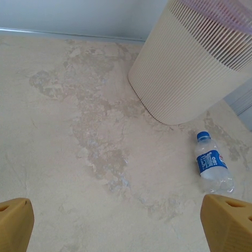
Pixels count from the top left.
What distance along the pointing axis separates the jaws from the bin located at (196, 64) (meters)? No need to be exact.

0.34 m

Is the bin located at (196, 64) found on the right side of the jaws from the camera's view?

yes

